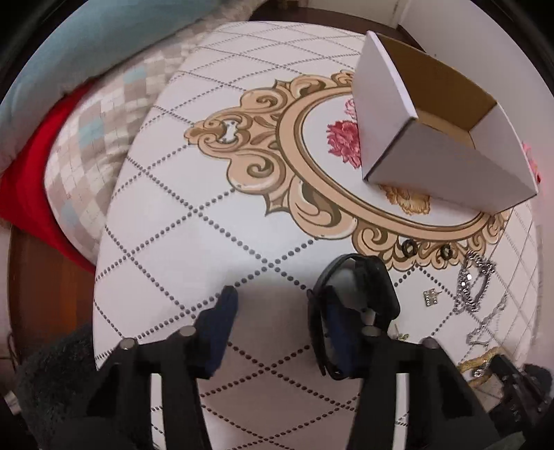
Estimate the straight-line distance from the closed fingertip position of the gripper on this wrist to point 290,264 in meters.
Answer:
0.018

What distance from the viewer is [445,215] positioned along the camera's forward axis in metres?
0.142

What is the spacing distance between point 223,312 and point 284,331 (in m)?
0.050

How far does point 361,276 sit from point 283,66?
0.218 metres

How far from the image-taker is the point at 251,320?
0.124 metres

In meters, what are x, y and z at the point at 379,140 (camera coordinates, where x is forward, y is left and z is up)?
(0.115, -0.064, 0.060)

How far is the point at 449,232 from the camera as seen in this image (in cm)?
13.9

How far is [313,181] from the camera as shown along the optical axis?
5.69 inches

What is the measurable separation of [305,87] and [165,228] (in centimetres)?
17.7

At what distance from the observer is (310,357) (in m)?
0.119

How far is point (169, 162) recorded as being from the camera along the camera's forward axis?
5.76 inches

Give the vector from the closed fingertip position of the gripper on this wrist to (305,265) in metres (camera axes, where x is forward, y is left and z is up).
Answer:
(0.001, -0.017, 0.016)

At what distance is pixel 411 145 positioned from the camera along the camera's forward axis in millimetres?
97

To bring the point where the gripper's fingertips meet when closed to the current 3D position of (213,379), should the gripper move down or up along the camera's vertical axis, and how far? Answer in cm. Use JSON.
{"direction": "down", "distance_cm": 6.2}

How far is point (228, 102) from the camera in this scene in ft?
0.529

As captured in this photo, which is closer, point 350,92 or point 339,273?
point 339,273

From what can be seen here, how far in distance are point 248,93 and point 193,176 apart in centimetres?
9.7

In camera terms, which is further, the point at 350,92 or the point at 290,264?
the point at 350,92

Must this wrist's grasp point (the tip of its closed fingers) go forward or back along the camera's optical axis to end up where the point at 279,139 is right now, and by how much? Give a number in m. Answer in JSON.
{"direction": "forward", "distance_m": 0.021}

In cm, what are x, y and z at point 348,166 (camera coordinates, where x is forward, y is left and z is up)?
(14.8, -5.2, 5.2)

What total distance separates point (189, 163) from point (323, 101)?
12.9cm

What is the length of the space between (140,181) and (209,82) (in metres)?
0.123

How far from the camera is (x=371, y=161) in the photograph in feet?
0.426

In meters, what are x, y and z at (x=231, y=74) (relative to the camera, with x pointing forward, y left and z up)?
(0.171, 0.050, 0.168)
